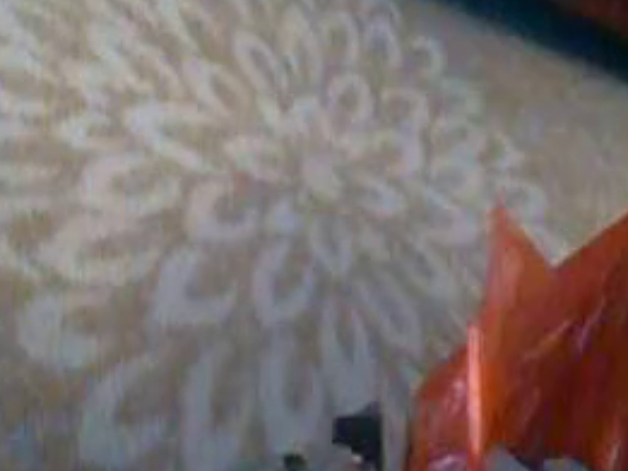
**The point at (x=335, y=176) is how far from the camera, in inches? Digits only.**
20.7

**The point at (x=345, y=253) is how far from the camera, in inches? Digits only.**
19.4

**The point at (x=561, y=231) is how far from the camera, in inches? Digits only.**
24.8

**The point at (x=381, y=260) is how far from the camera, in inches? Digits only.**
19.9

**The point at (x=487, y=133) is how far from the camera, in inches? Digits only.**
25.4

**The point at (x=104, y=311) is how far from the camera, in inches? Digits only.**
15.4

